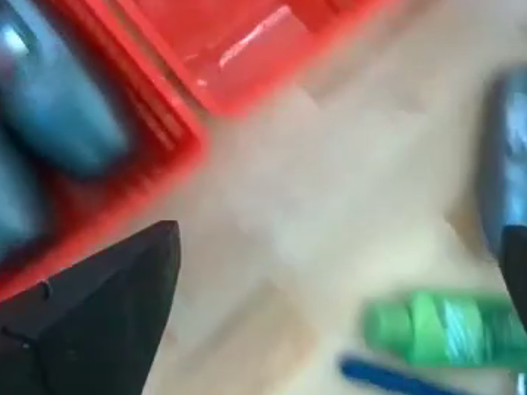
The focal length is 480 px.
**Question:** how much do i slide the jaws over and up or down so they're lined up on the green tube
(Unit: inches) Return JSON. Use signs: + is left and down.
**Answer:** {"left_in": -2.5, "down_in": 3.8}

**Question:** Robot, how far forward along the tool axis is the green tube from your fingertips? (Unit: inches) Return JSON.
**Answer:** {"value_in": 3.4}

